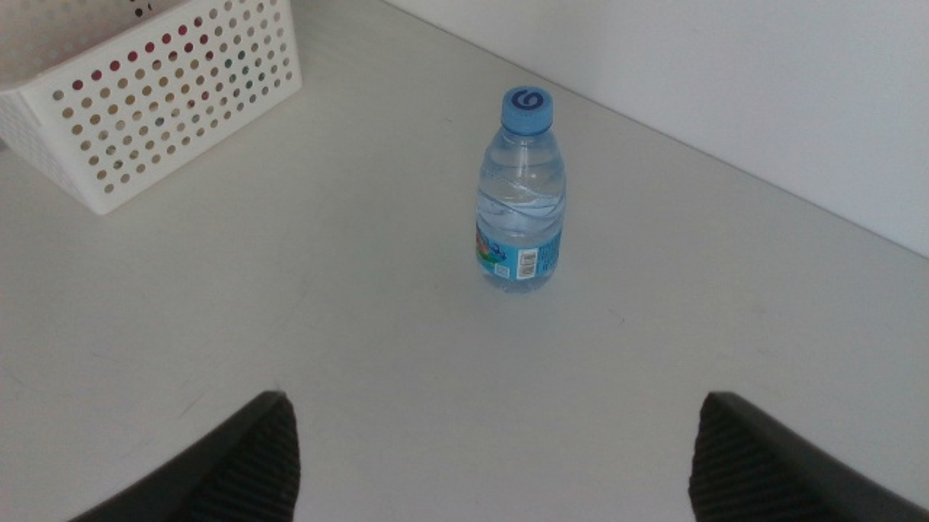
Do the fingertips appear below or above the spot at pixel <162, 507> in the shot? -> above
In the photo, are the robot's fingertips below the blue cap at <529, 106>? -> yep
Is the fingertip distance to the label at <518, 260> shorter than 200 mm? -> nope
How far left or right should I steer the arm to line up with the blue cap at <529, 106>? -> right: 3.2 cm
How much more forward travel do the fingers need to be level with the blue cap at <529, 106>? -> 31.4 cm
